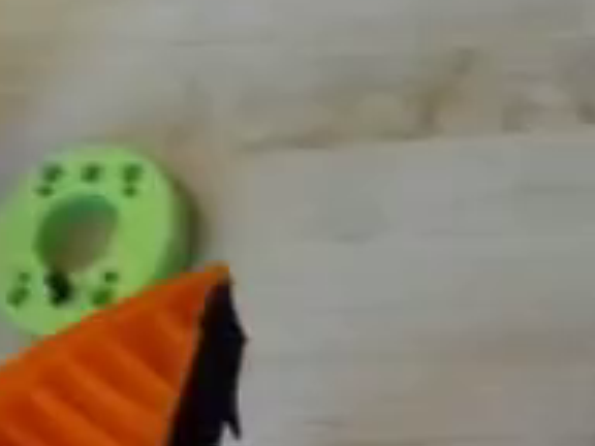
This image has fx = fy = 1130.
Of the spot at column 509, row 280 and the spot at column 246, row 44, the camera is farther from the spot at column 246, row 44.
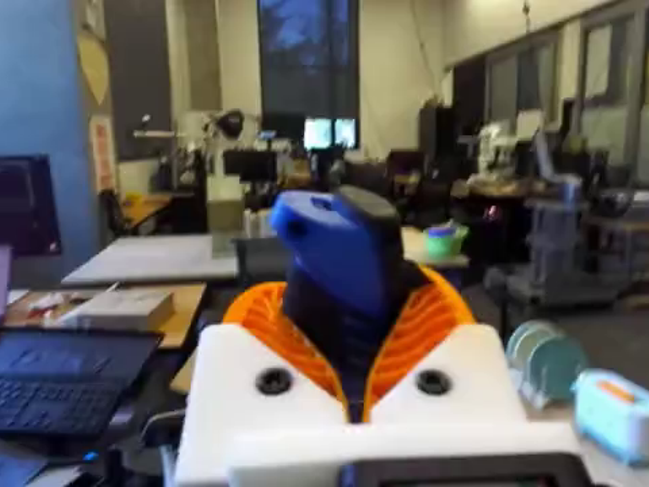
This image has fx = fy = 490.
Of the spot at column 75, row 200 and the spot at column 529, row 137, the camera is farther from the spot at column 529, row 137.
